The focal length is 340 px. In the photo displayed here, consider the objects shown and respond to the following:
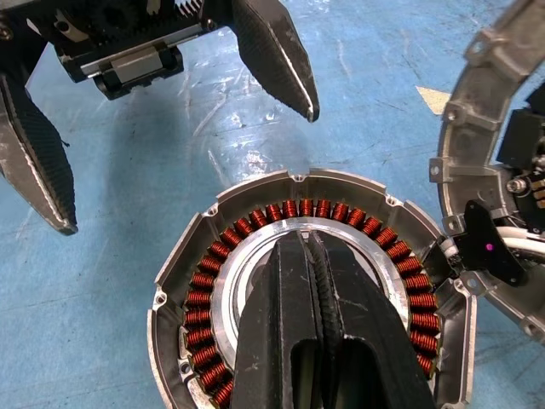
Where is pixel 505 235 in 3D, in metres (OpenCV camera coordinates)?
(0.061, 0.008, 0.086)

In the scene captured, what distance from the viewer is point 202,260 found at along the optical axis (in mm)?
115

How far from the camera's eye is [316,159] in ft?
0.583

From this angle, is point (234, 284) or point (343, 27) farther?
point (343, 27)

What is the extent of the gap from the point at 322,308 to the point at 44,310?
0.131 m

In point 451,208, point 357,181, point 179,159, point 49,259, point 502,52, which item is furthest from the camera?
point 179,159

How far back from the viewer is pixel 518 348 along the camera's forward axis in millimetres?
117

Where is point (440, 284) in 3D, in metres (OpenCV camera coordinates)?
(0.054, 0.024, 0.105)

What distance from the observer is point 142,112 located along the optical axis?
21.6cm

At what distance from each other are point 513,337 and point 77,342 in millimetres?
164

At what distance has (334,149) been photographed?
0.589ft

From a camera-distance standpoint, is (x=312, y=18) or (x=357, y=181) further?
(x=312, y=18)

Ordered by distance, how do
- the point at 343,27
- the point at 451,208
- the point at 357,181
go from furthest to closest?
the point at 343,27, the point at 357,181, the point at 451,208

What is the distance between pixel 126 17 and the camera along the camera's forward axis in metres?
0.124

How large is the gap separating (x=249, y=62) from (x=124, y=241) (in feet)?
0.323

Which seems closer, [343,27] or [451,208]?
[451,208]

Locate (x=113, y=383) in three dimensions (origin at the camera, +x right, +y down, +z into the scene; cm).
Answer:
(-5.7, 6.5, 12.2)

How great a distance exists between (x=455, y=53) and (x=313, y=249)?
19.9 cm

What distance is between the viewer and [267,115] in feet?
0.658

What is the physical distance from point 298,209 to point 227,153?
75mm

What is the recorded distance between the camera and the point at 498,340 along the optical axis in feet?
0.390

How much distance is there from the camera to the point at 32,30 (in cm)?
11.6

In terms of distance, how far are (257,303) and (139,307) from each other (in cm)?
9.0
